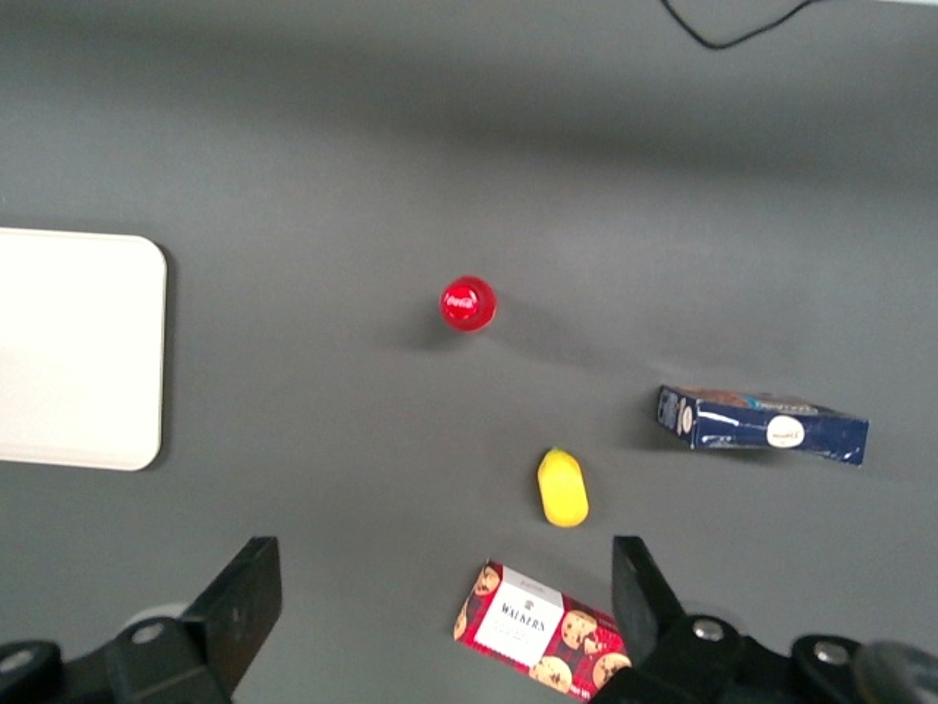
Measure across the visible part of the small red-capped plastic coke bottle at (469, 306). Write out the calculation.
Physical size ≈ 5.1 cm
Edge pixels: (469, 276), (469, 332)
Size in the image = 332 − 276 = 56 px
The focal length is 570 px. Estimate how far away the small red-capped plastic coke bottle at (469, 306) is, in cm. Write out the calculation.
Distance = focal length × physical size ÷ size in the image = 570 × 5.1 ÷ 56 = 51.9 cm
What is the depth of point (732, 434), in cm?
49.4
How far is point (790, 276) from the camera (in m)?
0.607
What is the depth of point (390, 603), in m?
0.640
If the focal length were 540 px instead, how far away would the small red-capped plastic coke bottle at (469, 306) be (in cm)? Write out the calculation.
Distance = focal length × physical size ÷ size in the image = 540 × 5.1 ÷ 56 = 49.2 cm
